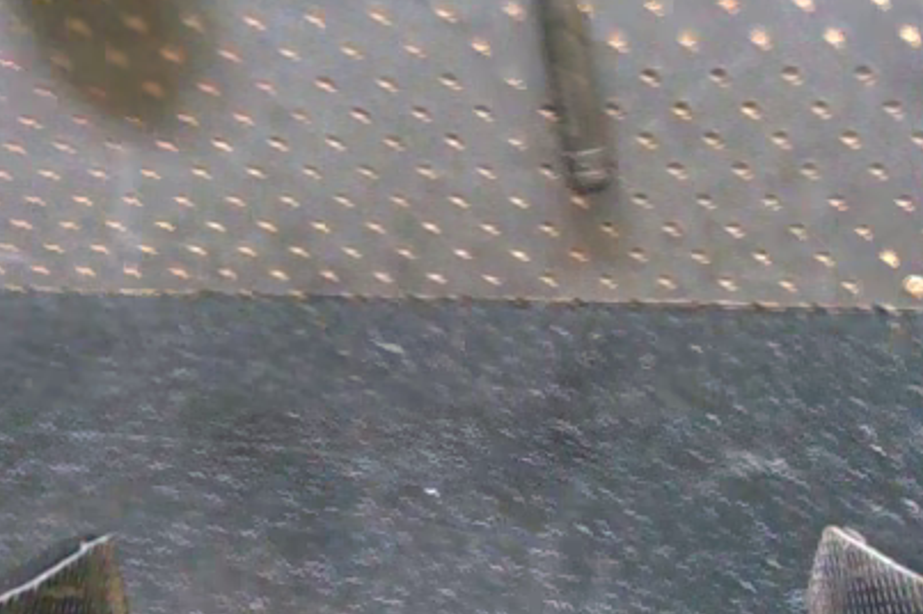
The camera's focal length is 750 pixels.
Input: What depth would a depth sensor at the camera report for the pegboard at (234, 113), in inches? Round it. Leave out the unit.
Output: 13
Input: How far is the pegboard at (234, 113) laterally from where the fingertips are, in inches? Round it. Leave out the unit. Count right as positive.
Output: -4
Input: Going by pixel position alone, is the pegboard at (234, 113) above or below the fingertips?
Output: above
